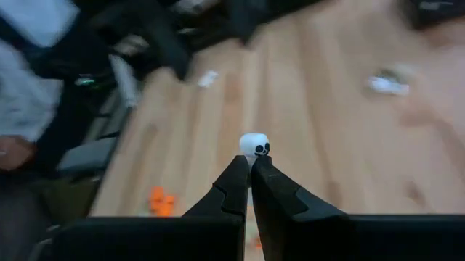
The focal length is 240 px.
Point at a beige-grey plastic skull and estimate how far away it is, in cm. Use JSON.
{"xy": [254, 142], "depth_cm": 10.9}
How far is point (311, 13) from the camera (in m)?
0.429
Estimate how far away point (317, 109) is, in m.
0.302
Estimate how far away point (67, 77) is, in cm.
65.5
